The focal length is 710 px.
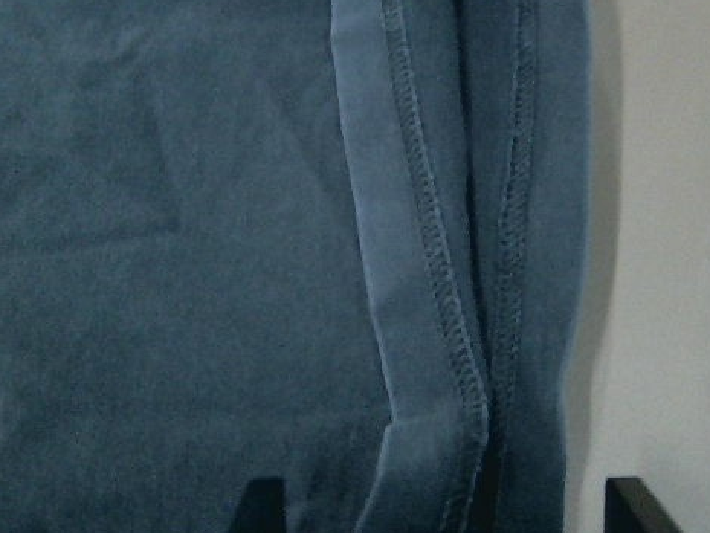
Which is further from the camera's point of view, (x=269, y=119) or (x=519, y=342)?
(x=269, y=119)

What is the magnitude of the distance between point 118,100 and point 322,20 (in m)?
0.06

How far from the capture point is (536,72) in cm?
18.6

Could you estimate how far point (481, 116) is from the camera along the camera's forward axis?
0.19 metres

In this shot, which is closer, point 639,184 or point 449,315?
point 449,315

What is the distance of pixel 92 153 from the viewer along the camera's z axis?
0.635ft

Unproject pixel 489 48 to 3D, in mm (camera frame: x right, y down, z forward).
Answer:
(37, -61, 193)

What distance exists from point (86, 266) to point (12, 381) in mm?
32

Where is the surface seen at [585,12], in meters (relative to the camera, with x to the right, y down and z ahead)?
(0.065, -0.071, 0.193)

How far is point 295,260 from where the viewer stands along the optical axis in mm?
179

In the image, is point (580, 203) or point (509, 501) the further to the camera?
point (580, 203)

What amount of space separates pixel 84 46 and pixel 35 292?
0.237 ft

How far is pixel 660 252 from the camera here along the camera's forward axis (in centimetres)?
18.4

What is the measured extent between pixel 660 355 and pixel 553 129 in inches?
2.50

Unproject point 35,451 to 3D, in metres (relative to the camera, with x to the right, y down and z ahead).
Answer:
(-0.074, 0.043, 0.168)

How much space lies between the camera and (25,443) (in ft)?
0.56

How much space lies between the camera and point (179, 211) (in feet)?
0.61

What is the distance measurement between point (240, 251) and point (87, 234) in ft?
0.13

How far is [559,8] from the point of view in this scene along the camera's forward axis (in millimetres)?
192

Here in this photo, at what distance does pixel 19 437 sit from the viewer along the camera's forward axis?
0.555ft
